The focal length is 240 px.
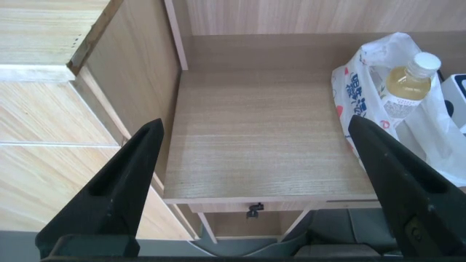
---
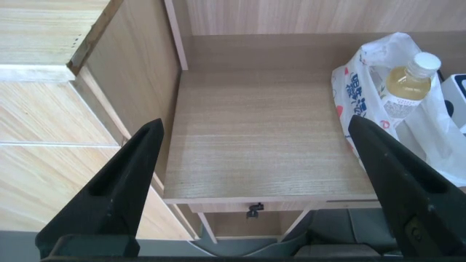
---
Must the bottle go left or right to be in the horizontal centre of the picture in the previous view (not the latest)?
left
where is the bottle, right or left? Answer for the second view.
right
